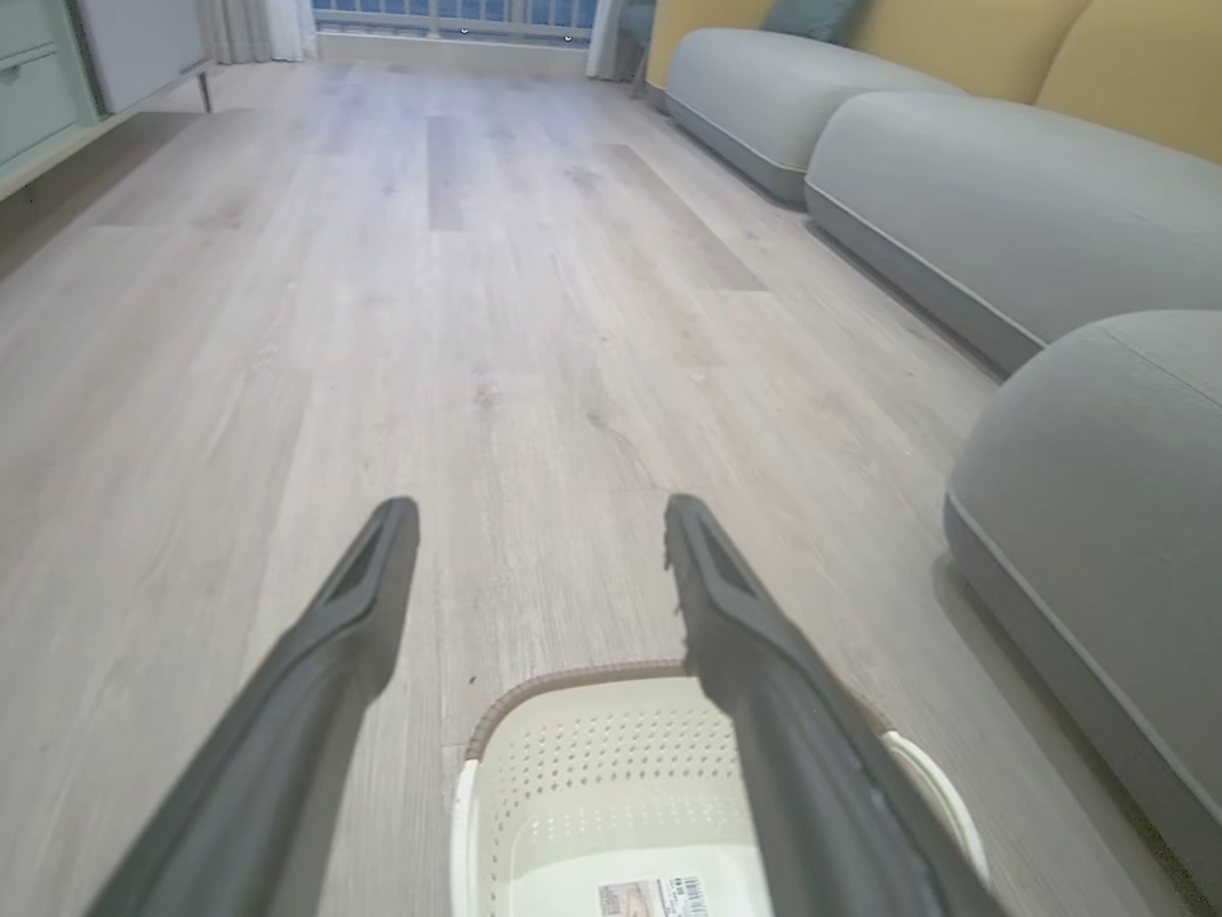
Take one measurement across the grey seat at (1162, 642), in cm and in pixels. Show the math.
Physical size ≈ 45.4 cm
Endpoints: (1162, 312), (1162, 834)
Apparent size = 834 - 312 = 522 px
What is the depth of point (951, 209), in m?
1.220
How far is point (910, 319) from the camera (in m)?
1.335
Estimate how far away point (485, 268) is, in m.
1.361
